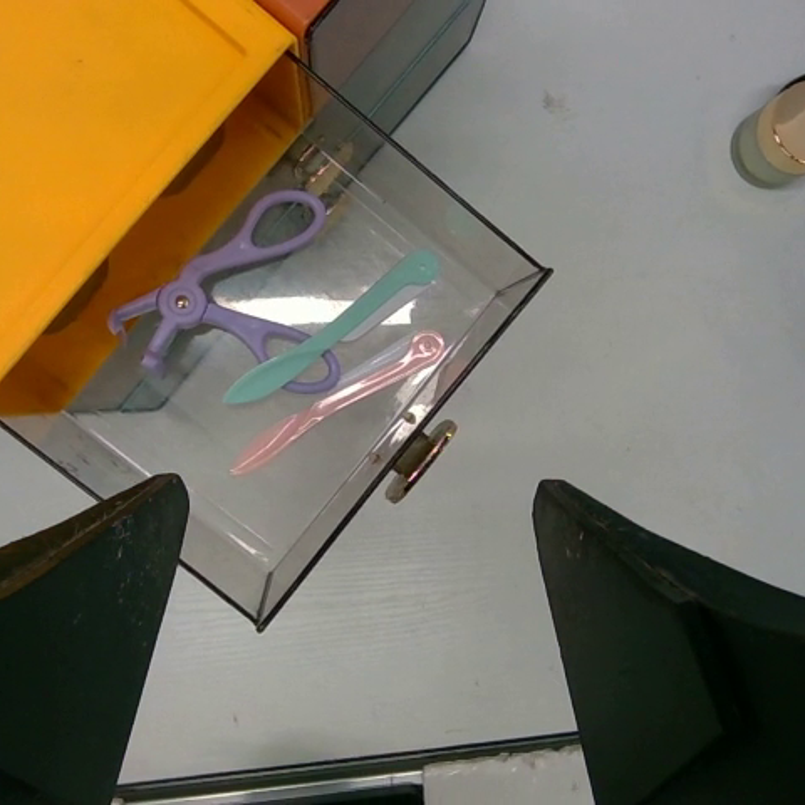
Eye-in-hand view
Q1. If the robot's rightward approach in the camera view was meant to end in line with the gold-lidded jar, which error did it make, stopped short or overshot?
A1. stopped short

Q2. Which side should I shove the gold-lidded jar from, left or right, so it slides out of the frame across the more distant side edge?
A2. right

